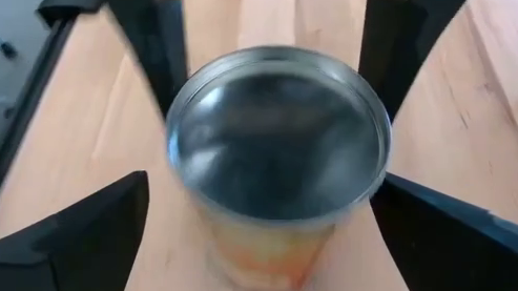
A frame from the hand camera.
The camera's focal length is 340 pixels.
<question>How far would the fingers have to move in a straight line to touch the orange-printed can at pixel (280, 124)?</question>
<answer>Around 0.022 metres</answer>
